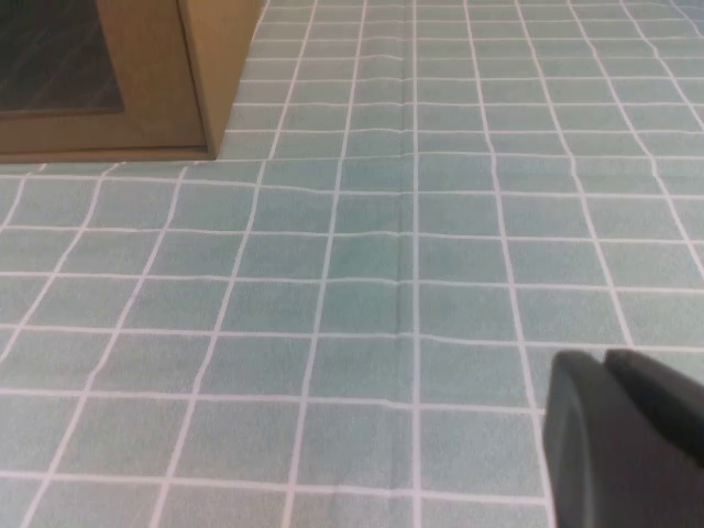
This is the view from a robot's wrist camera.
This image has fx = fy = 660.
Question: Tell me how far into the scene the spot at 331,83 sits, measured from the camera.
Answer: It's about 0.502 m away.

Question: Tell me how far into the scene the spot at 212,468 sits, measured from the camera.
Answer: It's about 0.255 m away.

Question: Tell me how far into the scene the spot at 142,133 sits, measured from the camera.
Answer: It's about 0.420 m away.

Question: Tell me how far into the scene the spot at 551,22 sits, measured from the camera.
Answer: It's about 0.566 m away.

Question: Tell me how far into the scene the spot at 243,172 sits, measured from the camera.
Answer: It's about 0.415 m away.

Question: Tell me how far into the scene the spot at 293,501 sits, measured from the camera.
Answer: It's about 0.242 m away.

